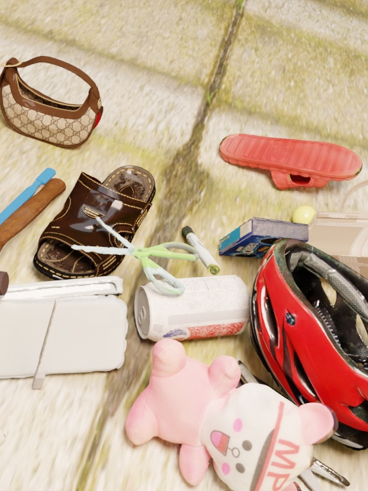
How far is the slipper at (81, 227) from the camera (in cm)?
87.8
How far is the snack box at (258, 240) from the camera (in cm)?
87.6
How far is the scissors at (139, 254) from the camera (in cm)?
78.5
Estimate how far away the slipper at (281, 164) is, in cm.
109.2
